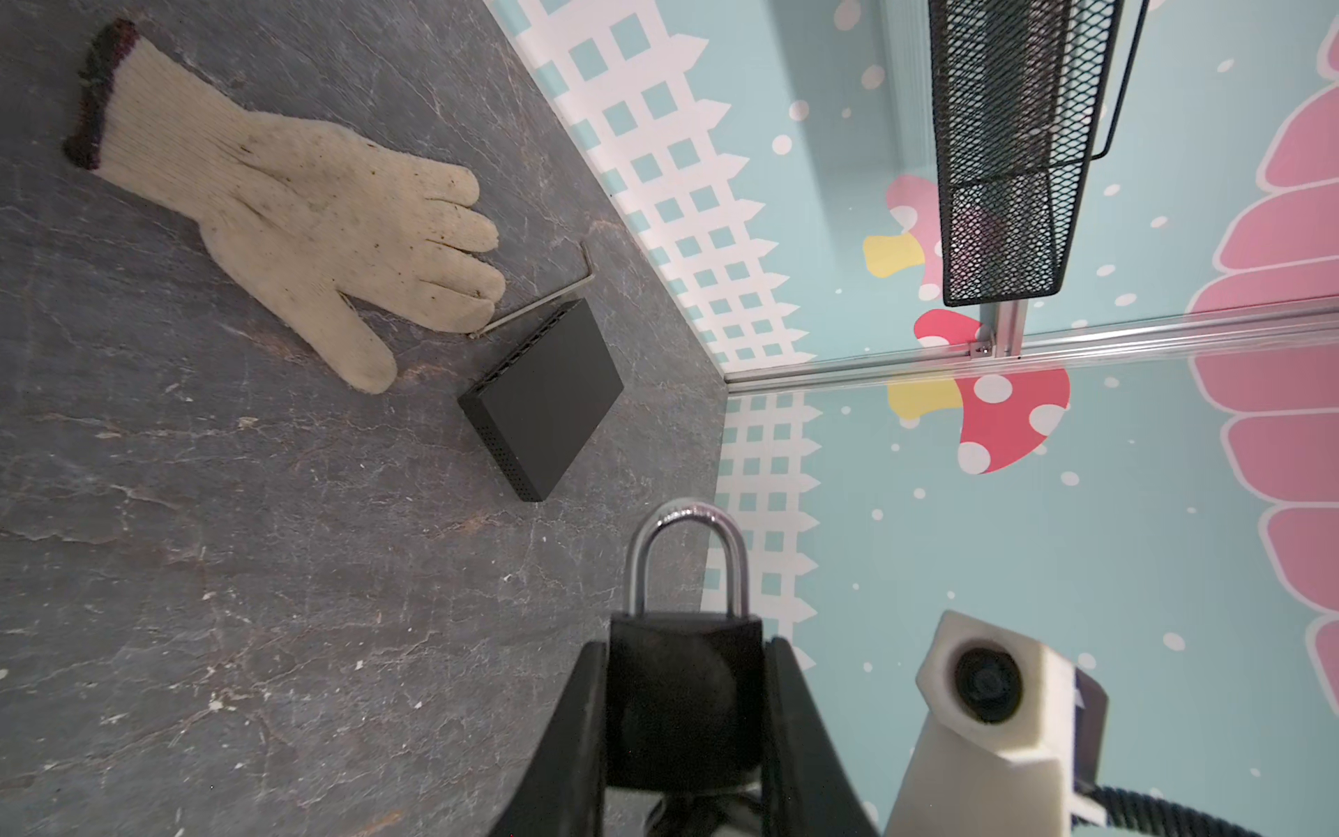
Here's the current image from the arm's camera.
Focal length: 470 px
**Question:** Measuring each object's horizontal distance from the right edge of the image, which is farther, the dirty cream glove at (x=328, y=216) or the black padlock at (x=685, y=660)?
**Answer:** the dirty cream glove

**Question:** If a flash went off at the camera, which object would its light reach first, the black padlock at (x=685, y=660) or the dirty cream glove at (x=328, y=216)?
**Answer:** the black padlock

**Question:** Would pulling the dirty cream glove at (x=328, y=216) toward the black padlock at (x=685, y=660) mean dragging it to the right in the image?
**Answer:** yes

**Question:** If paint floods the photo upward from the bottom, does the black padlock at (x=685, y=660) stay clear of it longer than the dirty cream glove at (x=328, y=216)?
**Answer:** no

